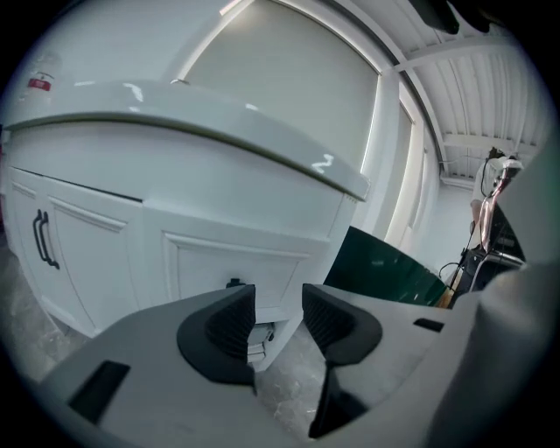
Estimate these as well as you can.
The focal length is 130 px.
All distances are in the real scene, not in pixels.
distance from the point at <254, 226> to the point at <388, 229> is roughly 2.098m
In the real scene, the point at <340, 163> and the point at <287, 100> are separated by 0.852m, point to point.
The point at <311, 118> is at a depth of 0.780m.
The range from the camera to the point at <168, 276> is 0.153m.
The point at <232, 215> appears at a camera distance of 0.170m.
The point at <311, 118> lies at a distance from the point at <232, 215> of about 0.991m.
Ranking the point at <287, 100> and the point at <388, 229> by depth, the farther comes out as the point at <388, 229>.
